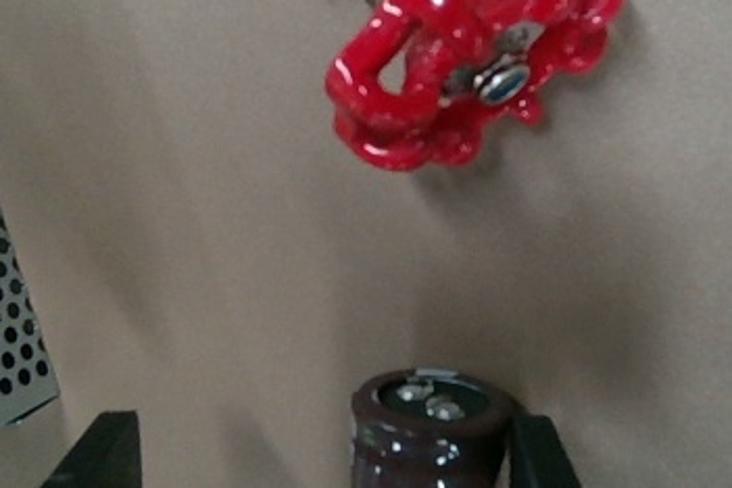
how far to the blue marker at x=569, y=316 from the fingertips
Can't see any blue marker.
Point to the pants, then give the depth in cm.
Not visible.
